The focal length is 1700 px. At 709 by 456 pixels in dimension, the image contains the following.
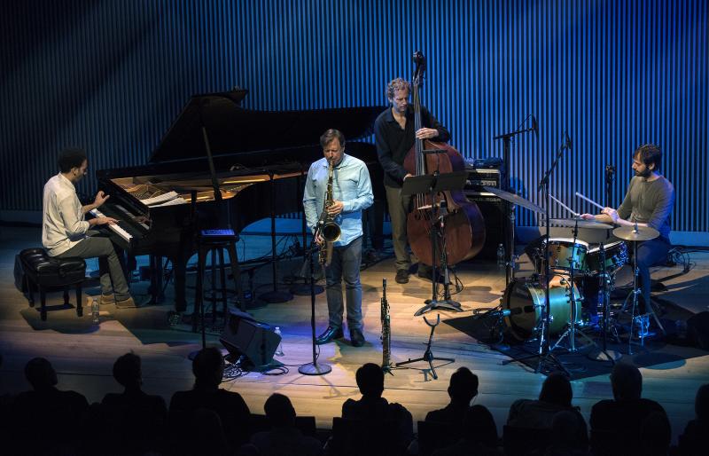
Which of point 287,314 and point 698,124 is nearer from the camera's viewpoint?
point 287,314

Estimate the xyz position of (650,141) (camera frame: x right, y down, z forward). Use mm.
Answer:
(3428, -999, 19687)

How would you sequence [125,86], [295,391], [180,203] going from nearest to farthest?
1. [295,391]
2. [180,203]
3. [125,86]

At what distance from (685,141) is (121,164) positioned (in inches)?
341

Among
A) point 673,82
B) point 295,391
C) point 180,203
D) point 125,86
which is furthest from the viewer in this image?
point 125,86

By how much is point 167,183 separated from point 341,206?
4513mm

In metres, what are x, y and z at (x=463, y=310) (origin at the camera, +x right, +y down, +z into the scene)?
(0.95, 0.71, 14.73)

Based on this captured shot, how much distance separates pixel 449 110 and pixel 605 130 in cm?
221

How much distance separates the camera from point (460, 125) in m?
21.2

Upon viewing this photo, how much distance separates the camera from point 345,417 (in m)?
7.74

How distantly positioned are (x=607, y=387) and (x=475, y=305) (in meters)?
4.11

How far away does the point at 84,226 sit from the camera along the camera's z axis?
48.2 feet

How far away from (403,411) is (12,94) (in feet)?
59.5

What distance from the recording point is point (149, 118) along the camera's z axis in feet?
78.7

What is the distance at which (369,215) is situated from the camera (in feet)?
64.5

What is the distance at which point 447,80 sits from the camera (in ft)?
69.4

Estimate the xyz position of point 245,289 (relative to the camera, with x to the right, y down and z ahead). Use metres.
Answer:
(-1.06, 0.60, 16.53)

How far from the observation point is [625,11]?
19.4m

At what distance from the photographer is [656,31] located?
19.2m

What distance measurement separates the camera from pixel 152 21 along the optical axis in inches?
921

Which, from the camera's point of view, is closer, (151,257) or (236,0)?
(151,257)

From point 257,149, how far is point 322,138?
220 inches
